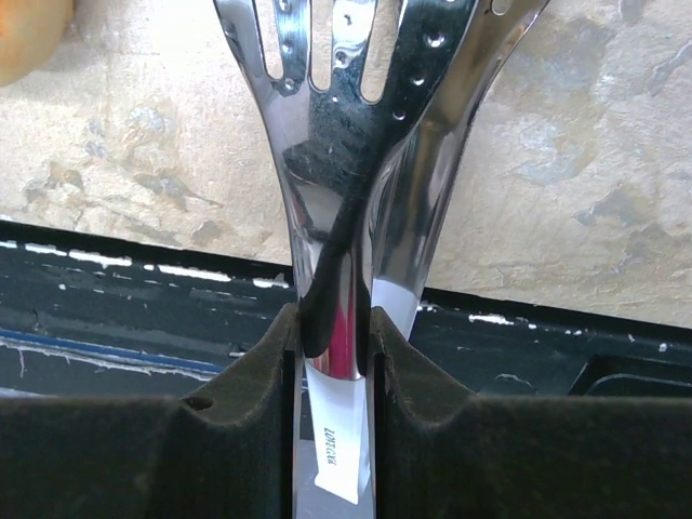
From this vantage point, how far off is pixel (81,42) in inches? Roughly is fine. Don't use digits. five inches
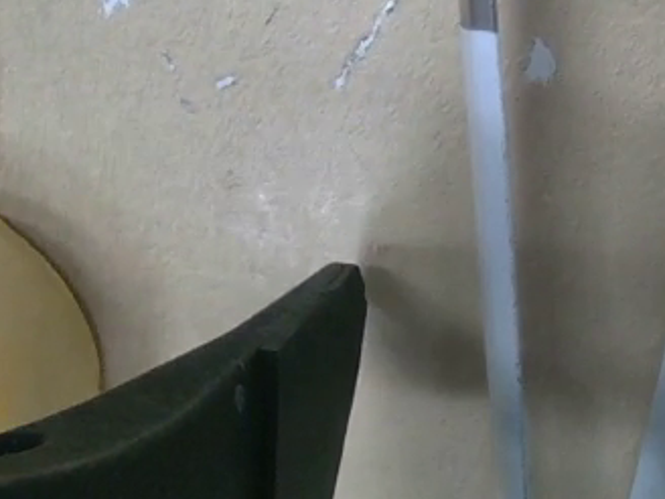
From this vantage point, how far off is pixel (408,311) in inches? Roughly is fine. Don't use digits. six inches
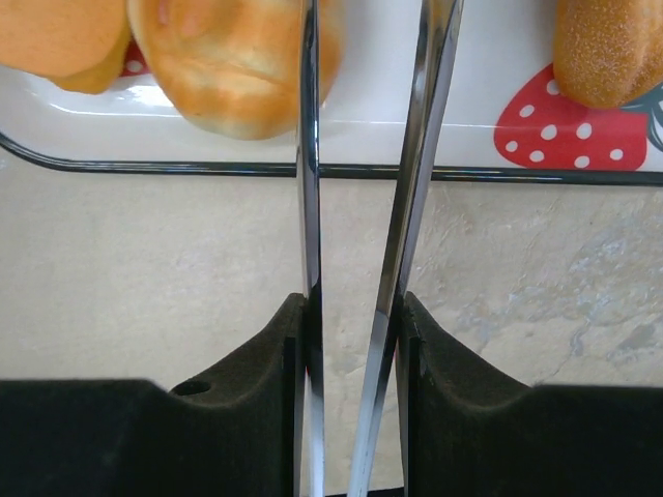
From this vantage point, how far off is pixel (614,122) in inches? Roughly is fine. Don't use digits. eight inches
